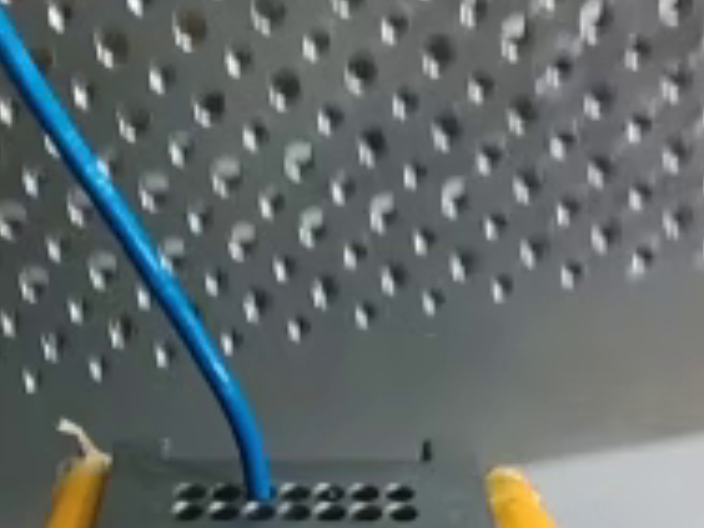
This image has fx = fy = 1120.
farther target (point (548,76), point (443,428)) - point (443,428)
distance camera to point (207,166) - 30.3 cm
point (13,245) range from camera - 30.7 cm
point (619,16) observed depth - 29.6 cm
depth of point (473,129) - 30.6 cm
